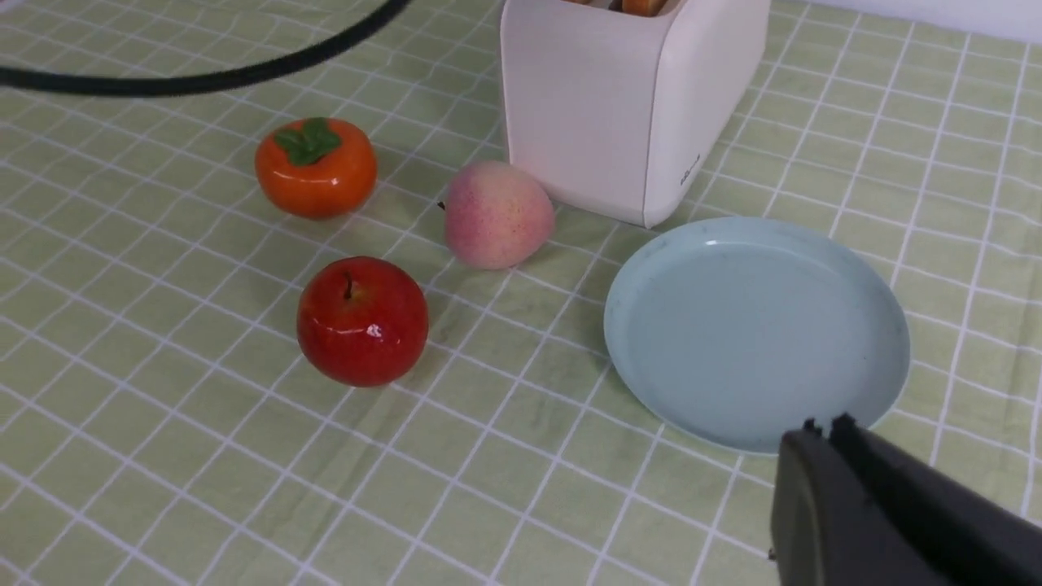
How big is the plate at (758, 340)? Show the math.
True span: about 18.7 cm
Opposite edges: (607, 296), (906, 374)
Apparent span = sqrt((906 - 607)^2 + (374 - 296)^2) = 309 px
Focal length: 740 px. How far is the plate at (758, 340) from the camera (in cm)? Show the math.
Distance from the camera = focal length * true span / apparent span = 740 * 18.7 / 309 = 44.8 cm
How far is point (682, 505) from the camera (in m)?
0.418
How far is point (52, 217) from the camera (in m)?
0.620
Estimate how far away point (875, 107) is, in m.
0.621
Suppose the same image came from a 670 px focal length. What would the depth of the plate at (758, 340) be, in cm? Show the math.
Distance from the camera = focal length * true span / apparent span = 670 * 18.7 / 309 = 40.5 cm
